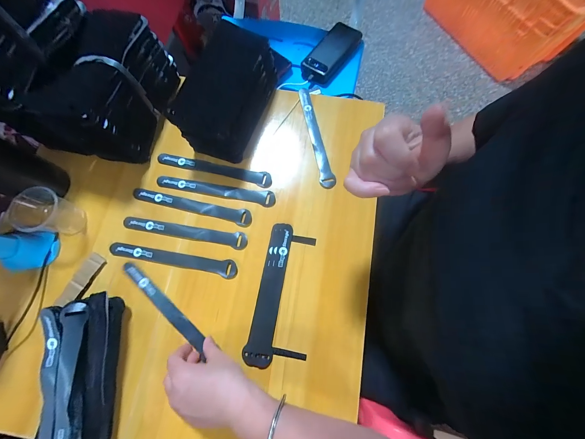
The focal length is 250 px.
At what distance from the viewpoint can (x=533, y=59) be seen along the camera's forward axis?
1.525m

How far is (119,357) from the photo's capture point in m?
0.354

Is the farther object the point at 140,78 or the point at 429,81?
the point at 429,81

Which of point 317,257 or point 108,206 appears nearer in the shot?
point 317,257

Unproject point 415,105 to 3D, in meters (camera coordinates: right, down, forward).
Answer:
(0.612, -0.565, 1.226)

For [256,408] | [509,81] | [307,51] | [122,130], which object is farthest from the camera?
[509,81]

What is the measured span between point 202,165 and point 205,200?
6.7 cm

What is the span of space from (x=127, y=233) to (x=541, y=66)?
2.702m

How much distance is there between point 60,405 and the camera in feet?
0.960

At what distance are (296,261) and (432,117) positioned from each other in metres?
0.271

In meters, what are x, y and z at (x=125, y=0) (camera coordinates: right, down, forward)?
(-0.583, -0.761, 0.861)

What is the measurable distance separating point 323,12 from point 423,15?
77.9 cm

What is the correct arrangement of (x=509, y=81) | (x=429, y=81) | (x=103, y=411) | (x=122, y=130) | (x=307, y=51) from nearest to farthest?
(x=103, y=411) → (x=122, y=130) → (x=307, y=51) → (x=429, y=81) → (x=509, y=81)

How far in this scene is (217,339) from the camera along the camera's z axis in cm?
35.4

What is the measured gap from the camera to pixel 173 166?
0.435 meters

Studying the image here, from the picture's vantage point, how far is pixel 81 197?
0.431 meters

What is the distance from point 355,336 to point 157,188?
1.301 feet

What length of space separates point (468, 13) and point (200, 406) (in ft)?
8.161

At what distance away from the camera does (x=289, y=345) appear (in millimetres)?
355

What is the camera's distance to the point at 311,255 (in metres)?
0.386

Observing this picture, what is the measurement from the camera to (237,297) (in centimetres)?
37.3

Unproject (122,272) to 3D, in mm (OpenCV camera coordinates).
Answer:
(-265, 82, 384)

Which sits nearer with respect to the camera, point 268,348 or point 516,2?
point 268,348
